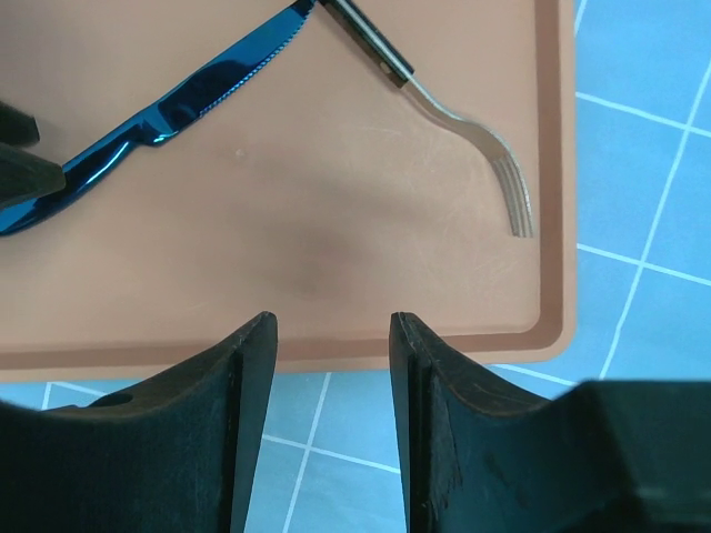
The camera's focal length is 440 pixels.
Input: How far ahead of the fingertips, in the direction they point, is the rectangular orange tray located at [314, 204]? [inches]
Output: 3.8in.
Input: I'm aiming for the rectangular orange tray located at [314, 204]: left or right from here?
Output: Left.
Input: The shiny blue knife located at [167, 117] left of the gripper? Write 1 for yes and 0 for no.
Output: 1
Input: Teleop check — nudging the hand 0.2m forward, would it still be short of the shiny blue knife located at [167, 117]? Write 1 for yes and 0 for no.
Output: 0
